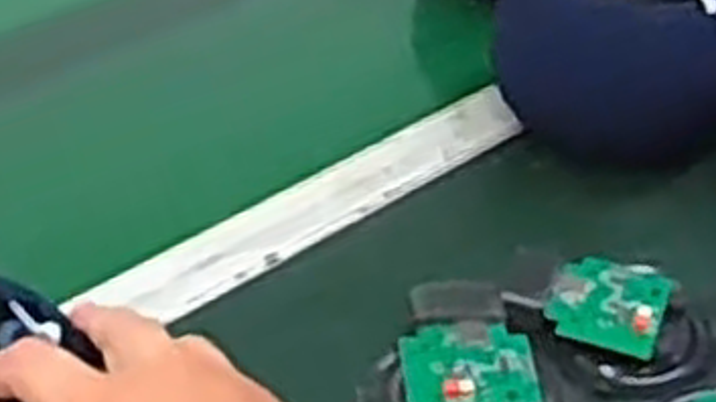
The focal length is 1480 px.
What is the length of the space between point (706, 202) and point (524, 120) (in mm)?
113

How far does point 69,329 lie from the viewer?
0.554 m

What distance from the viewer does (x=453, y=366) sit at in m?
0.660

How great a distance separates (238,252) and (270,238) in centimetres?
2.4

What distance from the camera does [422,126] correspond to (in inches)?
32.93

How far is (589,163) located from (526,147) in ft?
0.114

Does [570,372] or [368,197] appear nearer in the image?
[570,372]

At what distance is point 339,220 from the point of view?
76.6cm

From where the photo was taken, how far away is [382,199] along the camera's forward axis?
78.0 centimetres

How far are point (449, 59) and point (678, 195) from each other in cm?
28.5

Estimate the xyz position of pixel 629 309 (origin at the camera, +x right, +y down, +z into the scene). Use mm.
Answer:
(129, 51, 694)

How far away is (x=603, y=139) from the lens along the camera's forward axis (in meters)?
0.783

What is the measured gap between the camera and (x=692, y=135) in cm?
76.8

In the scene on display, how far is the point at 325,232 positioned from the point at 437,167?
7.7 cm

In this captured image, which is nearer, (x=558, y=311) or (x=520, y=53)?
(x=558, y=311)

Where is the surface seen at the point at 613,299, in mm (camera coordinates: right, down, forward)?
(122, 47, 701)

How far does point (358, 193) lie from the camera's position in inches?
30.77

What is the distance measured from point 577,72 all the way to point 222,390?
0.357 m

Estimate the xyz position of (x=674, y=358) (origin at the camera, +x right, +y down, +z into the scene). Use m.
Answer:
(0.150, 0.075, 0.692)

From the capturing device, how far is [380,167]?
81.2 centimetres
